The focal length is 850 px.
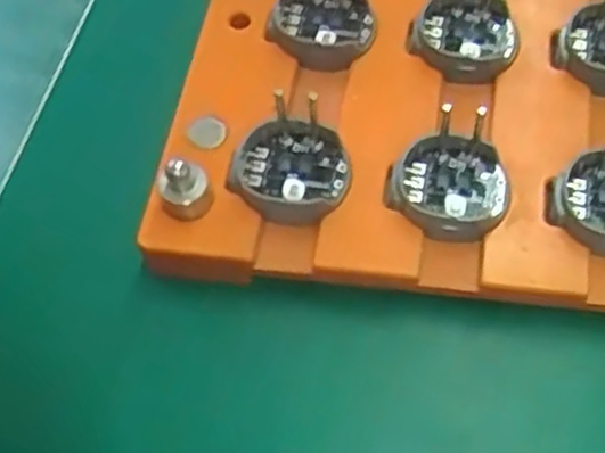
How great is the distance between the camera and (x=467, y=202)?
20.5 cm

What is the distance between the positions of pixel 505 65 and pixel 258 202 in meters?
0.077

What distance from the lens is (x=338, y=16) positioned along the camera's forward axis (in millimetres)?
238

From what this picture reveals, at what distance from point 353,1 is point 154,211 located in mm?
82

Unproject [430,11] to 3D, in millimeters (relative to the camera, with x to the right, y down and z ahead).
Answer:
(36, -60, 234)

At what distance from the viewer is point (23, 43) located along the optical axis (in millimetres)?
1171

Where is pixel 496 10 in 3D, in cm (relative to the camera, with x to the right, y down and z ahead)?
(5.4, -6.1, 23.4)

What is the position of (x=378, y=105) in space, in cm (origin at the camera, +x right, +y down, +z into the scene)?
(2.2, -3.5, 24.1)

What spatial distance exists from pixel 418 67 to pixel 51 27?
3.346ft

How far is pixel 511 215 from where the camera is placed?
20.5 centimetres

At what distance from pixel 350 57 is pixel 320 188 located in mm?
43

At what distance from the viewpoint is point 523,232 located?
0.668 ft

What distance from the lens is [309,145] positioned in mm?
217

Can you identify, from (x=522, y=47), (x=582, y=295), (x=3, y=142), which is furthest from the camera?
(x=3, y=142)

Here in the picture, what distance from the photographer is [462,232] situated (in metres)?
0.201

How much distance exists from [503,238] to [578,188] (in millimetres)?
23

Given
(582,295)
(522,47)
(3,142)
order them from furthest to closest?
(3,142) → (522,47) → (582,295)

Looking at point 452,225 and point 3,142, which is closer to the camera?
point 452,225

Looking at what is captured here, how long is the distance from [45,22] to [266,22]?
100.9 centimetres

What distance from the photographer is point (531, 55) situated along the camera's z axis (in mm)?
227

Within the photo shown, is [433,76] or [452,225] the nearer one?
[452,225]

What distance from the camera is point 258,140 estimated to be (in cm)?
21.8
